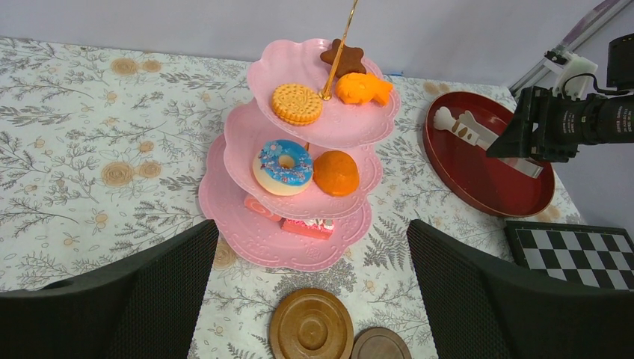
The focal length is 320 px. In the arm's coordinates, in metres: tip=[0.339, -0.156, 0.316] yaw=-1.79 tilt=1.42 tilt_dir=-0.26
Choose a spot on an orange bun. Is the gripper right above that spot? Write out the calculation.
Orange bun: pixel (336, 172)
Spot straight below the gripper: (246, 317)
Offset right in the image ≈ 0.076 m
Offset up in the image ≈ 0.147 m
Image right, in the arm's axes = (cos(yaw), sin(yaw)) = (cos(-1.79), sin(-1.79)) = (-0.217, -0.976)
Image up, in the arm's axes = (-sin(yaw), cos(yaw)) = (0.976, -0.217)
Move = offset right × image right + offset up × image up = 0.076 × (-0.217, -0.976) + 0.147 × (0.976, -0.217) = (0.127, -0.106) m
Goal = tip + move = (0.339, -0.156) + (0.127, -0.106) = (0.466, -0.262) m
Distance to move = √(0.127² + (-0.106)²) = 0.165 m
Lined up (within 0.02 m)? 0.165 ≥ 0.02, so no
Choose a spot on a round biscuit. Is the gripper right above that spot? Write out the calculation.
Round biscuit: pixel (297, 103)
Spot straight below the gripper: (246, 317)
Offset right in the image ≈ 0.005 m
Offset up in the image ≈ 0.155 m
Image right, in the arm's axes = (cos(yaw), sin(yaw)) = (cos(-1.79), sin(-1.79)) = (-0.217, -0.976)
Image up, in the arm's axes = (-sin(yaw), cos(yaw)) = (0.976, -0.217)
Move = offset right × image right + offset up × image up = 0.005 × (-0.217, -0.976) + 0.155 × (0.976, -0.217) = (0.150, -0.039) m
Goal = tip + move = (0.339, -0.156) + (0.150, -0.039) = (0.489, -0.195) m
Distance to move = √(0.150² + (-0.039)²) = 0.155 m
Lined up (within 0.02 m)? 0.155 ≥ 0.02, so no
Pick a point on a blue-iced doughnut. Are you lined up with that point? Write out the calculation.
Blue-iced doughnut: pixel (284, 166)
Spot straight below the gripper: (246, 317)
Offset right in the image ≈ 0.013 m
Offset up in the image ≈ 0.141 m
Image right, in the arm's axes = (cos(yaw), sin(yaw)) = (cos(-1.79), sin(-1.79)) = (-0.217, -0.976)
Image up, in the arm's axes = (-sin(yaw), cos(yaw)) = (0.976, -0.217)
Move = offset right × image right + offset up × image up = 0.013 × (-0.217, -0.976) + 0.141 × (0.976, -0.217) = (0.135, -0.043) m
Goal = tip + move = (0.339, -0.156) + (0.135, -0.043) = (0.474, -0.199) m
Distance to move = √(0.135² + (-0.043)²) = 0.142 m
Lined up (within 0.02 m)? 0.142 ≥ 0.02, so no
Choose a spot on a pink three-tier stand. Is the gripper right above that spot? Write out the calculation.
Pink three-tier stand: pixel (247, 232)
Spot straight below the gripper: (246, 317)
Offset right in the image ≈ -0.012 m
Offset up in the image ≈ 0.107 m
Image right, in the arm's axes = (cos(yaw), sin(yaw)) = (cos(-1.79), sin(-1.79)) = (-0.217, -0.976)
Image up, in the arm's axes = (-sin(yaw), cos(yaw)) = (0.976, -0.217)
Move = offset right × image right + offset up × image up = -0.012 × (-0.217, -0.976) + 0.107 × (0.976, -0.217) = (0.107, -0.012) m
Goal = tip + move = (0.339, -0.156) + (0.107, -0.012) = (0.446, -0.168) m
Distance to move = √(0.107² + (-0.012)²) = 0.108 m
Lined up (within 0.02 m)? 0.108 ≥ 0.02, so no
